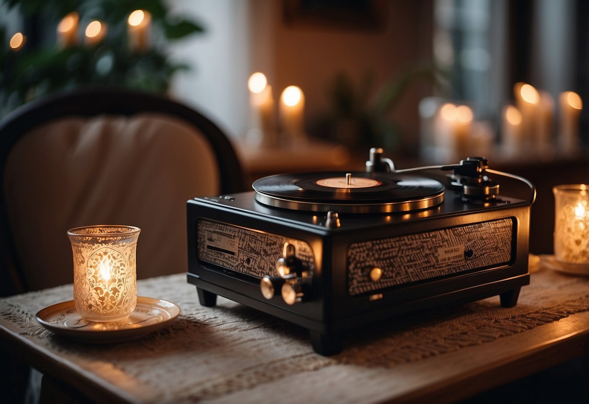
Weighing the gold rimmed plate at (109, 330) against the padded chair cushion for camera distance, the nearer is the gold rimmed plate.
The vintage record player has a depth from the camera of 129 cm.
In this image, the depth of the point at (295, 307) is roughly 132 cm.
